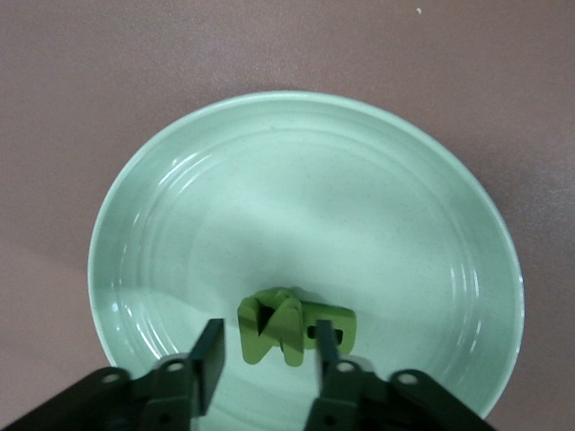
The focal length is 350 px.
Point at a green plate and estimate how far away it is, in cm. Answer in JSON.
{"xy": [431, 233], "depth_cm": 16.0}
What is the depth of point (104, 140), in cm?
18.0
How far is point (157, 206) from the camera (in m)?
0.17
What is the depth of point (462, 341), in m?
0.17
